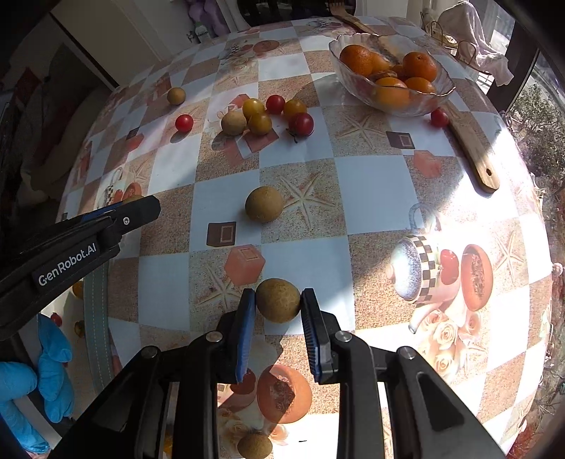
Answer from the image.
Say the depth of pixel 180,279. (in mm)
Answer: 168
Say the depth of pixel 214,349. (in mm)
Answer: 69
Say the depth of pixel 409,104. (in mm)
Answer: 130
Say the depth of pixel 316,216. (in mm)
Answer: 157
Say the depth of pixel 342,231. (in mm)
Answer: 150
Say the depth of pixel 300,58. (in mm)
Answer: 211
